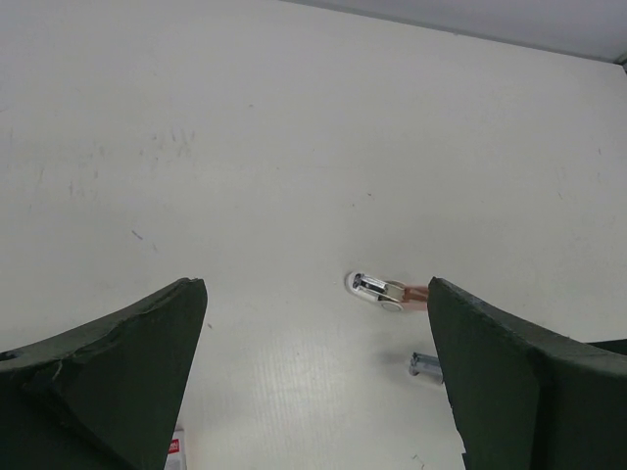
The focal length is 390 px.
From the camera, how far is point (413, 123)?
52.3cm

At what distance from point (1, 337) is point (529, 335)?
379 millimetres

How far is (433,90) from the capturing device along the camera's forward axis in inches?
21.93

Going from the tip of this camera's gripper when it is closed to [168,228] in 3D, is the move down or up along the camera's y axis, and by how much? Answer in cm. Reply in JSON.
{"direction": "up", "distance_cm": 2.8}

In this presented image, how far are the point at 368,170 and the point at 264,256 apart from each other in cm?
17.4

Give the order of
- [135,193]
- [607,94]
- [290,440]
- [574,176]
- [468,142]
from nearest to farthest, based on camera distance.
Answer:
[290,440]
[135,193]
[468,142]
[574,176]
[607,94]

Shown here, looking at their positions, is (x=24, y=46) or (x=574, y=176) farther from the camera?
(x=574, y=176)

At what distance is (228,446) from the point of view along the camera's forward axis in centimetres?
33.3

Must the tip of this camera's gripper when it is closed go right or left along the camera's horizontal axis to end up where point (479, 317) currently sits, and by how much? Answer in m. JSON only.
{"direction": "right", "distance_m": 0.044}

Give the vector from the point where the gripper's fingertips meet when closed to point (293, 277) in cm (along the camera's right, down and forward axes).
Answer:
(-2.1, 2.2, 25.1)

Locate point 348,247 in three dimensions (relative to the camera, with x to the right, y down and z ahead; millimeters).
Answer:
(38, 9, 432)

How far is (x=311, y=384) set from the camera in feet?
1.22

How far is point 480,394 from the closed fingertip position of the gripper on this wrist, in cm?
7.0

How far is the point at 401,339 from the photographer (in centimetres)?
41.6

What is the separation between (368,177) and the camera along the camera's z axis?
47.1cm

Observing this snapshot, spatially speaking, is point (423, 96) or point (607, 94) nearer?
point (423, 96)

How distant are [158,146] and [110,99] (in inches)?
2.82

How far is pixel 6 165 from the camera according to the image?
0.35 m

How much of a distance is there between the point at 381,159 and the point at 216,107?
0.687ft

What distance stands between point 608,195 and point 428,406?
47.4 cm

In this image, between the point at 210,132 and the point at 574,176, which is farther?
the point at 574,176

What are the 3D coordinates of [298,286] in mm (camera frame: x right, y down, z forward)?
(-16, 49, 400)

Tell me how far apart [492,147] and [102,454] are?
0.59m

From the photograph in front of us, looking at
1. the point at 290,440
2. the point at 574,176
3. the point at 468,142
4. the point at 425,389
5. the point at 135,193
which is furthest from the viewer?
the point at 574,176

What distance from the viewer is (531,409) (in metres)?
0.08

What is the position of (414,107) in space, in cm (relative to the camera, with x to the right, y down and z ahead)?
(14.1, -18.4, 53.4)

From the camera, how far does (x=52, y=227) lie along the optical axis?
0.34 meters
